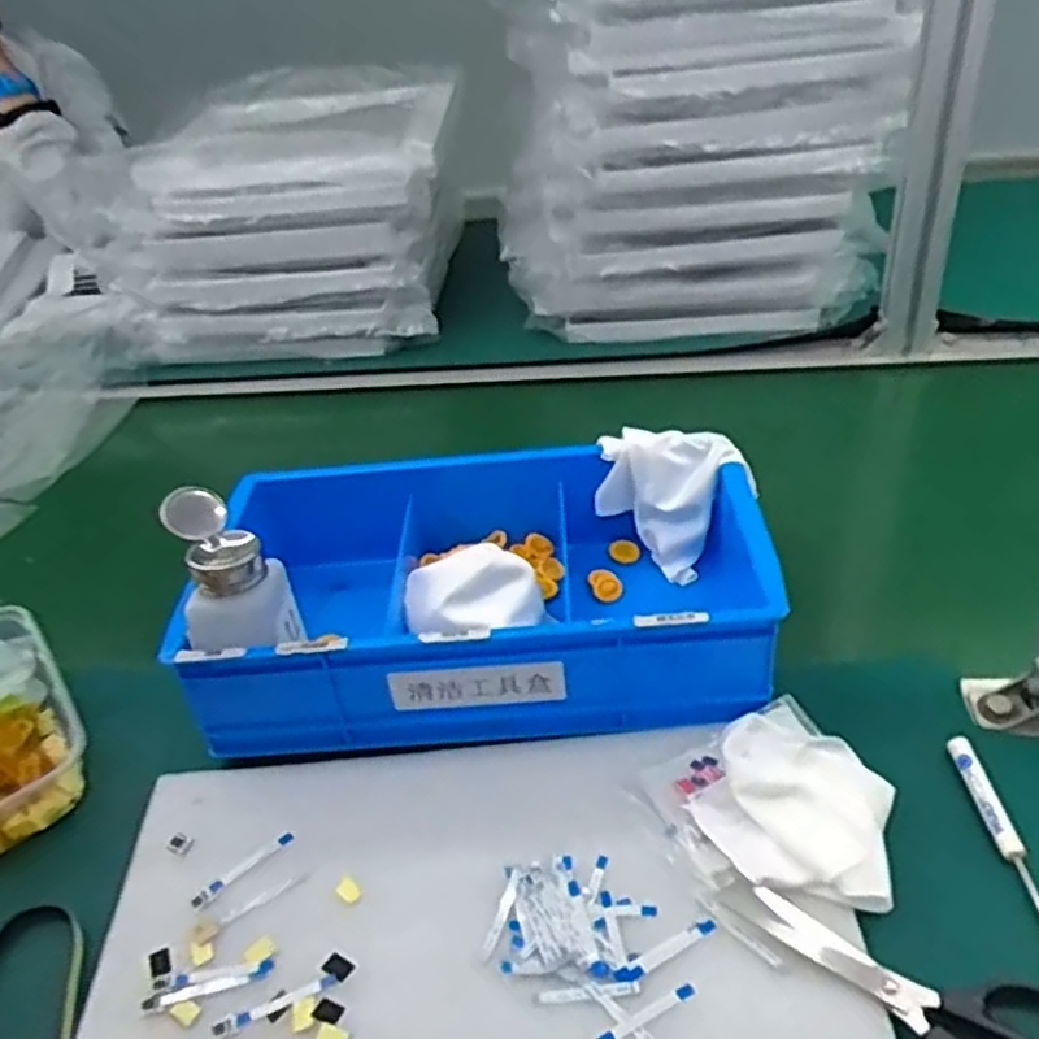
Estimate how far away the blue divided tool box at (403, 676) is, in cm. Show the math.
Edge pixels: (159, 644), (788, 595)
True size ≈ 41.7 cm
Apparent size = √((788 − 159)² + (644 − 595)²) = 631 px
Focal length ≈ 910 px
Distance from the camera = focal length × true size / apparent size = 910 × 41.7 / 631 = 60.1 cm
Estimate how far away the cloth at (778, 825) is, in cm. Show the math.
Edge pixels: (686, 806), (892, 806)
True size ≈ 10.8 cm
Apparent size = 892 − 686 = 206 px
Distance from the camera = focal length × true size / apparent size = 910 × 10.8 / 206 = 47.7 cm
